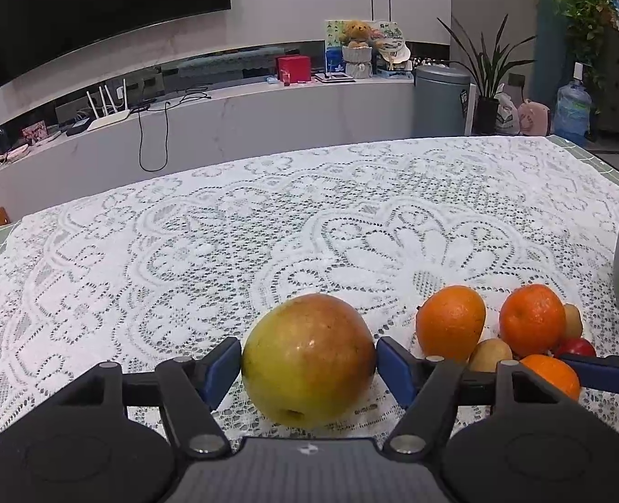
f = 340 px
> need distance point (350, 495) to point (119, 253)
(A) 54.5 cm (B) 31.3 cm (C) 18.0 cm
B
> does point (119, 253) exceed 71 cm in distance from the camera
(A) Yes (B) No
B
> What's the z-distance of point (42, 260) from the camera?
(A) 62.3 cm (B) 29.2 cm (C) 13.7 cm (D) 6.4 cm
B
> What depth does the camera see point (174, 270) at?
(A) 13.9 cm (B) 97.6 cm (C) 51.0 cm (D) 26.6 cm
D
> Length of the straight line joining point (290, 189) and point (174, 270)?
(A) 9.6 cm (B) 15.5 cm (C) 25.1 cm
B
> Work out how far point (73, 197) is from the camera's viewpoint.
(A) 31.2 cm (B) 64.1 cm (C) 131.7 cm (D) 15.2 cm
C
> How much is the distance from point (73, 197) to point (447, 390)?
(A) 305.4 cm (B) 544.8 cm (C) 96.0 cm (D) 171.2 cm
D
> Depth comparison between point (350, 495) and point (290, 189): which is farther?
(A) point (290, 189) (B) point (350, 495)
A
